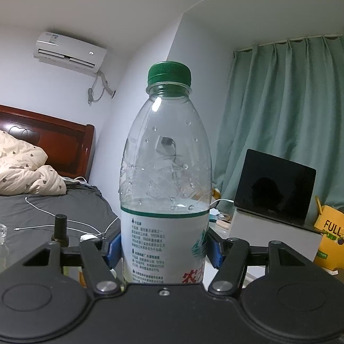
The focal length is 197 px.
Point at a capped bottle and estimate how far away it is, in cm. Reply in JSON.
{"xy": [166, 172], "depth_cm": 10.4}
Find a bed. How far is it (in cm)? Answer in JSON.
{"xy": [28, 206], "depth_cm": 83.7}
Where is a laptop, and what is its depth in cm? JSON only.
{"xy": [274, 186], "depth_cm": 67.1}
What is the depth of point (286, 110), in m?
1.003
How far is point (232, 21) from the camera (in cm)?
107.2
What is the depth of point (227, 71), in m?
1.421
